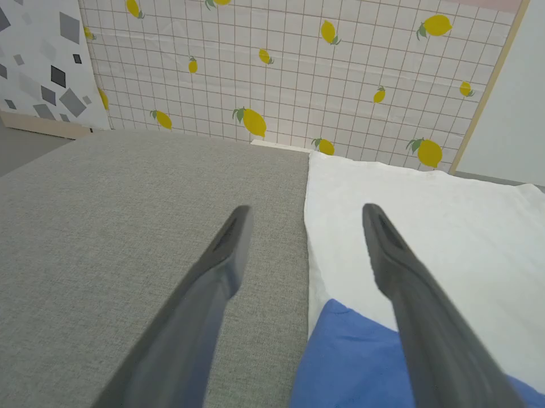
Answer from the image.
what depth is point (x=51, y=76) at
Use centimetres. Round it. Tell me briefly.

Point (x=51, y=76) has a depth from the camera of 106 cm.

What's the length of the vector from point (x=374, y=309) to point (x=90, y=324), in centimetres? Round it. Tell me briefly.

The real-world distance between point (x=374, y=309) and point (x=90, y=324) is approximately 21 cm.

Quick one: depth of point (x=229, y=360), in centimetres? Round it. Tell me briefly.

Point (x=229, y=360) lies at roughly 18 cm from the camera.

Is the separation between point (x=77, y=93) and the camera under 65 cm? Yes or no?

no

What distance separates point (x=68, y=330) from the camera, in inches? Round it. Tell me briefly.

The estimated depth of point (x=68, y=330) from the camera is 8 in.

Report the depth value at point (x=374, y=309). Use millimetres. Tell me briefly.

Relative to the camera, point (x=374, y=309) sits at a depth of 213 mm.

